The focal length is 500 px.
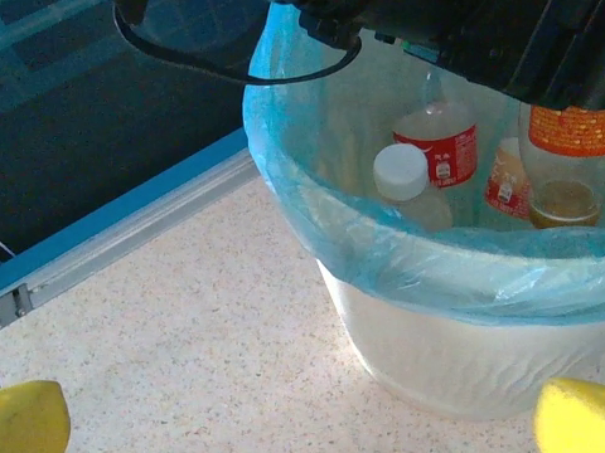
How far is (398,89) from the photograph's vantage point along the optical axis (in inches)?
14.45

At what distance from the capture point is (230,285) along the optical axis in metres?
0.532

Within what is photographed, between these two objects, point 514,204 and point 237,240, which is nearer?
point 514,204

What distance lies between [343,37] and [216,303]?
15.67 inches

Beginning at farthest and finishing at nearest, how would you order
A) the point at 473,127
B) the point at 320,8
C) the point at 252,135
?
the point at 473,127 → the point at 252,135 → the point at 320,8

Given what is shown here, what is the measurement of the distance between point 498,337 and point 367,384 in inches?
9.55

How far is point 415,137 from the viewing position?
385mm

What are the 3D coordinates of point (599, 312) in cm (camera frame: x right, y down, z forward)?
(11.6, 3.4, 19.3)

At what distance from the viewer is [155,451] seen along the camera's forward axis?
1.455 ft

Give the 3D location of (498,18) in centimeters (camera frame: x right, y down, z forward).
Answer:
(6.3, -6.7, 15.8)

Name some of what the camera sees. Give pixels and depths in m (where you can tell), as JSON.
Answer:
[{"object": "white-capped bottle", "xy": [402, 173], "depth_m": 0.291}, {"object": "orange label", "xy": [580, 141]}, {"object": "translucent light-blue bag", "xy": [441, 281], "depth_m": 0.187}]

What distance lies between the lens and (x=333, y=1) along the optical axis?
0.147m

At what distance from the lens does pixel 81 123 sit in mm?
552

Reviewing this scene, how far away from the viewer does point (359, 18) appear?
15.6cm

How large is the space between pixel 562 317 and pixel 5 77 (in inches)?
20.41

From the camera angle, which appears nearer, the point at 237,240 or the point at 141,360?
the point at 141,360

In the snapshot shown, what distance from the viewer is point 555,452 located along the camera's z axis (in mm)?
89

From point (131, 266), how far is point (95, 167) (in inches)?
5.37
